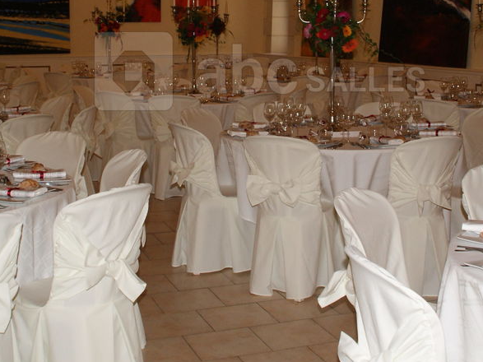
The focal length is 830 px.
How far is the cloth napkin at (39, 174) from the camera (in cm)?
376.3
